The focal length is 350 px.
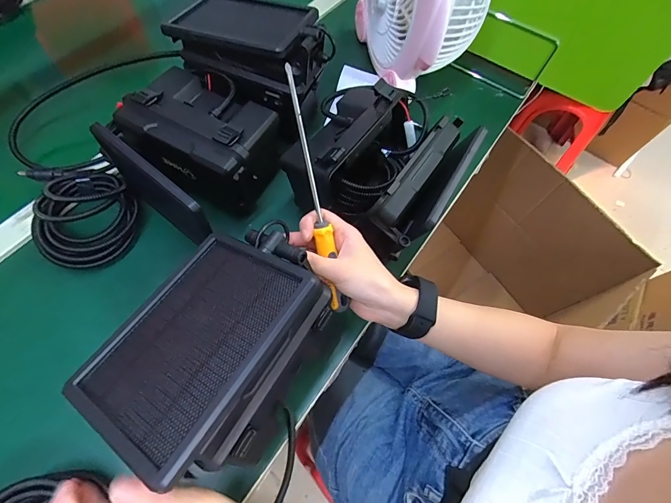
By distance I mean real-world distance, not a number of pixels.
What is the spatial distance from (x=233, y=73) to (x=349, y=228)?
10.60 inches

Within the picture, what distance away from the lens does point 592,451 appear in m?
0.229

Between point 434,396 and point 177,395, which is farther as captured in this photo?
point 434,396

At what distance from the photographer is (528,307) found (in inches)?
42.84

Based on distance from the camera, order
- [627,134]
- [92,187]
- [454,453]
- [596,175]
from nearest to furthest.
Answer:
[454,453], [92,187], [627,134], [596,175]

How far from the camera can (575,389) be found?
283mm

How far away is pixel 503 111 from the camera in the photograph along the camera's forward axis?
1.956 ft

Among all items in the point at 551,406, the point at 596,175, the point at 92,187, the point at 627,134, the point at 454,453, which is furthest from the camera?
the point at 596,175

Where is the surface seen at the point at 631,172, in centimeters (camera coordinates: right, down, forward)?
(110.9, -29.5, 133.0)

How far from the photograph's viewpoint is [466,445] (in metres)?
0.396

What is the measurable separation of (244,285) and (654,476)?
0.917ft

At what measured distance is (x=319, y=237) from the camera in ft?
1.139

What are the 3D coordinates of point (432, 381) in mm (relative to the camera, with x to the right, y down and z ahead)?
(139, 188, 507)

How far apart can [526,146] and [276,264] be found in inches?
33.24

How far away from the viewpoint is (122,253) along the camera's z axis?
1.402 ft

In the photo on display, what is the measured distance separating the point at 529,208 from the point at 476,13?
0.712 meters

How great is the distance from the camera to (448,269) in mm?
1176

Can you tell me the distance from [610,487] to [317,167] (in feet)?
1.128

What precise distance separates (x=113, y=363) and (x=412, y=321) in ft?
0.838

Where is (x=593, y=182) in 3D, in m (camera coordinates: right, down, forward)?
(0.953, -0.254, 1.308)

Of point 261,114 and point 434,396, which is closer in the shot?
point 261,114

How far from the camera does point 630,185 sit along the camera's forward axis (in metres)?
1.366

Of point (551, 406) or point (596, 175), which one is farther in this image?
point (596, 175)
